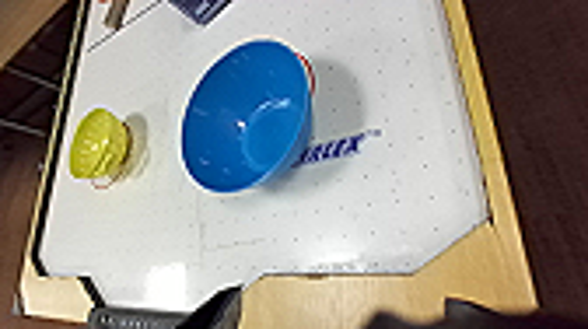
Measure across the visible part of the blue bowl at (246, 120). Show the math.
Real size ≈ 14.8 cm
Opposite edges: (246, 43), (246, 187)
Apparent size = 187 − 43 = 144 px
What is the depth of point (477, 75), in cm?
23.8
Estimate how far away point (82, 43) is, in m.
0.786
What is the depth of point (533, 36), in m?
0.909
